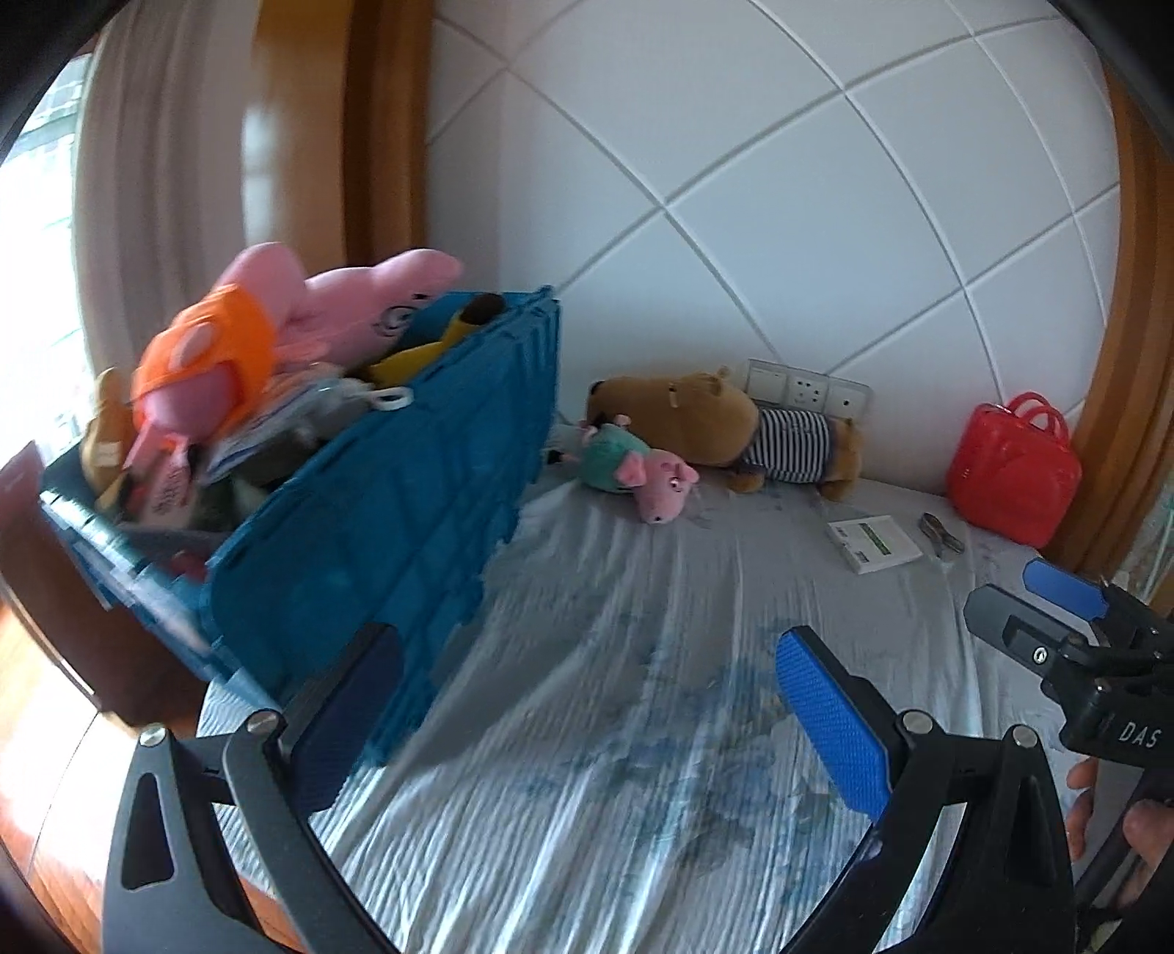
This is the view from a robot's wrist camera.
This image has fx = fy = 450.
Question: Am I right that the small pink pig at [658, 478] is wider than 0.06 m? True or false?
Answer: true

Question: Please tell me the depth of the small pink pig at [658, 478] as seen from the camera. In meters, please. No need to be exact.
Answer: 0.64 m

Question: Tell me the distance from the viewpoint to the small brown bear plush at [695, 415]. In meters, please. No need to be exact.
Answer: 0.70 m

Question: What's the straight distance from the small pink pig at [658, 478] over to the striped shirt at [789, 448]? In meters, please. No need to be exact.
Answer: 0.24 m

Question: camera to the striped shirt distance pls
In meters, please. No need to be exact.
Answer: 0.69 m

